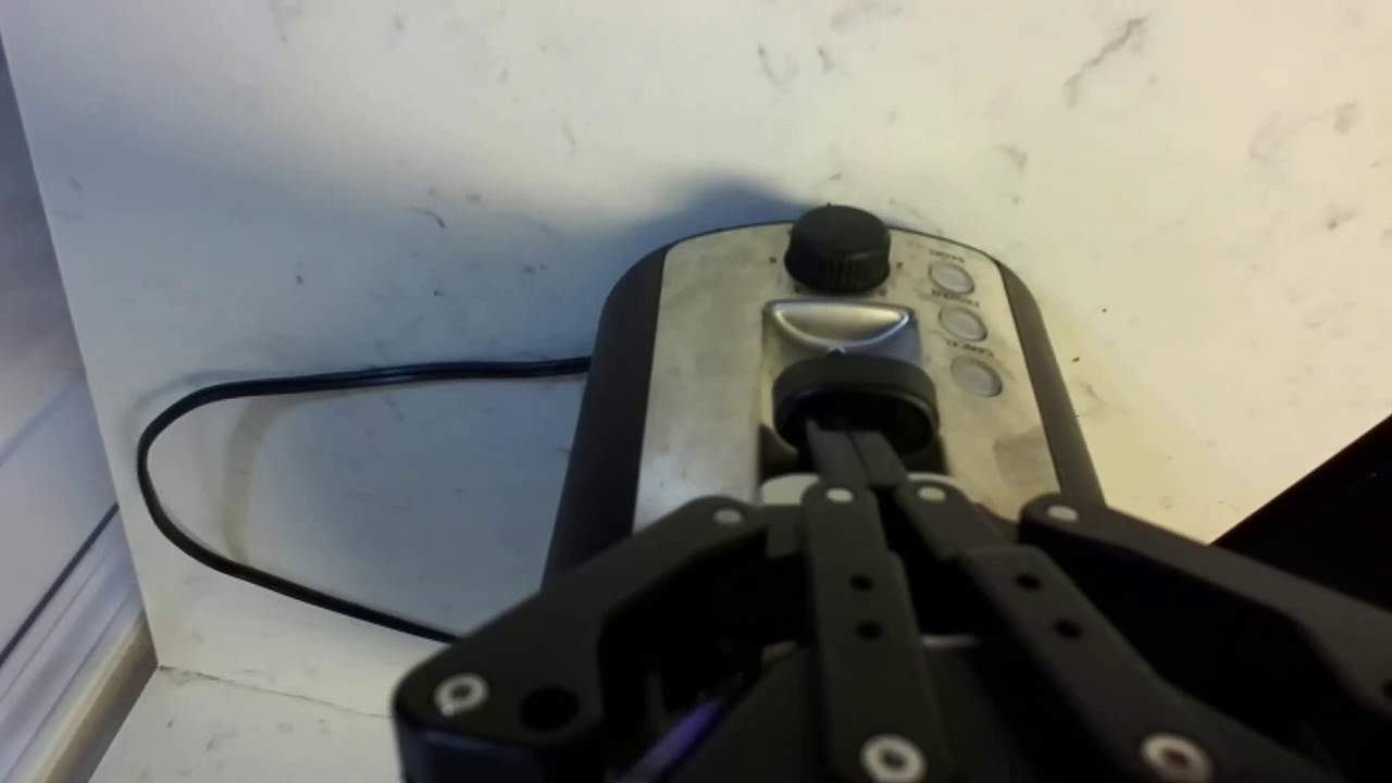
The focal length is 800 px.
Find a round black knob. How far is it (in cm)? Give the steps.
Pixel: (839, 243)
Edge pixels: (787, 249), (889, 249)
Apparent size = 889 − 787 = 102 px
Real size ≈ 2.7 cm
Depth = focal length × real size ÷ apparent size = 800 × 2.7 ÷ 102 = 21.2 cm
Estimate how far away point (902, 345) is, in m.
0.208
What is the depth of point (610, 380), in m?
0.219
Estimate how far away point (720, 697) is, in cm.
11.7
